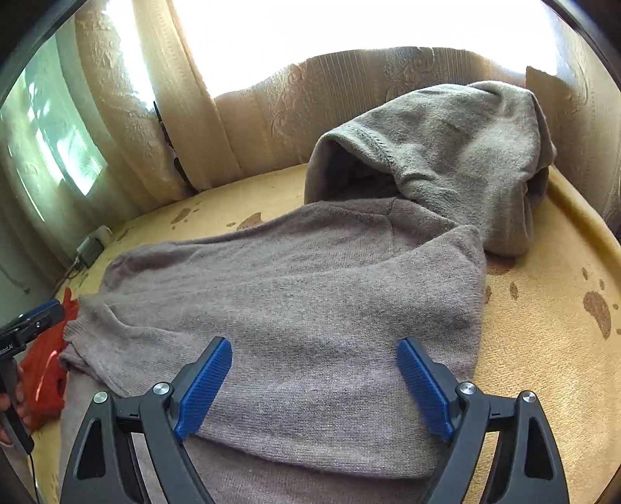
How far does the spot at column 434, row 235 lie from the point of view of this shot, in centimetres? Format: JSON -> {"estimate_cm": 15.0}
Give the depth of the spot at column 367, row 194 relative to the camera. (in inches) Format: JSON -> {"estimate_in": 8.7}
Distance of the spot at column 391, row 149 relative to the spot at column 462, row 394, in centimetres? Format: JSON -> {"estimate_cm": 18.3}
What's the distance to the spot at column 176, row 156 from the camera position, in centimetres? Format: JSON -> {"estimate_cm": 33.4}
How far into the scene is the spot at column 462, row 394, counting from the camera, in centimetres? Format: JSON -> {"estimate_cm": 6.3}
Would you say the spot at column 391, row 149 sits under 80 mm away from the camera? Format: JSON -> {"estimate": false}
